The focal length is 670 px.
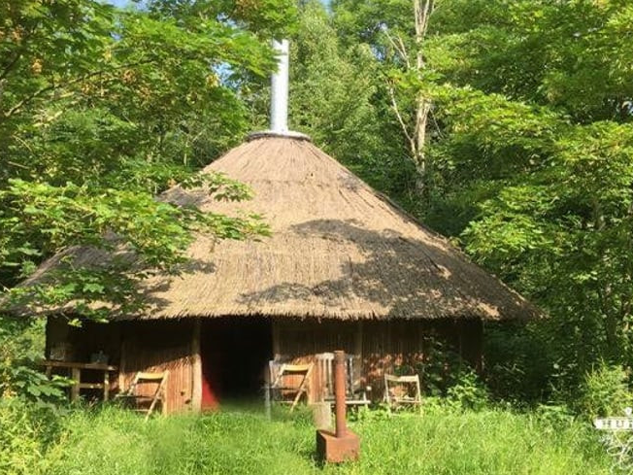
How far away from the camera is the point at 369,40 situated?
97.6ft

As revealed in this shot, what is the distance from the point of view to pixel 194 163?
78.3 feet

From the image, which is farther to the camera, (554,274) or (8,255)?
(554,274)

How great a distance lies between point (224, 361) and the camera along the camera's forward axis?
13.3 metres

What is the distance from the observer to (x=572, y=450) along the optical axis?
663cm

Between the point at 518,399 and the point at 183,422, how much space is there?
549 centimetres

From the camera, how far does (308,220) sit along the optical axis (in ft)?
39.6

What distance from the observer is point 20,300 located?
648 centimetres

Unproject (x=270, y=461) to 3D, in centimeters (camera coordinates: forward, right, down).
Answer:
(640, -44, 214)

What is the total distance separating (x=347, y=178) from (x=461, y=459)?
8.44 meters

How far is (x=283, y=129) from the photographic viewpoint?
49.5 ft

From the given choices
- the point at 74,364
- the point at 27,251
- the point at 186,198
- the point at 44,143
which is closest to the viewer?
the point at 27,251

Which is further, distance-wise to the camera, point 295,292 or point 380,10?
point 380,10

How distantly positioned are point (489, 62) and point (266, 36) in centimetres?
387

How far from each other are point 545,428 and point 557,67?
4899 millimetres

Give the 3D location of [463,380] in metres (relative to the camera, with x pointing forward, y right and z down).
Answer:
(10.09, 2.20, 2.14)

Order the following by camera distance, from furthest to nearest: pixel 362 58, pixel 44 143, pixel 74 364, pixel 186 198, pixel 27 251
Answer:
pixel 362 58, pixel 186 198, pixel 74 364, pixel 44 143, pixel 27 251

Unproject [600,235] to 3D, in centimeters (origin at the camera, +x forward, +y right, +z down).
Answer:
(838, 351, -2)

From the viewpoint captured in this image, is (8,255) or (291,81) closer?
(8,255)

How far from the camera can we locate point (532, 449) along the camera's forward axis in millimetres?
6647

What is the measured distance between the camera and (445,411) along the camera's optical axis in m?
9.19

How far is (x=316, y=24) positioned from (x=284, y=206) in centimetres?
1716

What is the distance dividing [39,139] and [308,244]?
14.6 ft
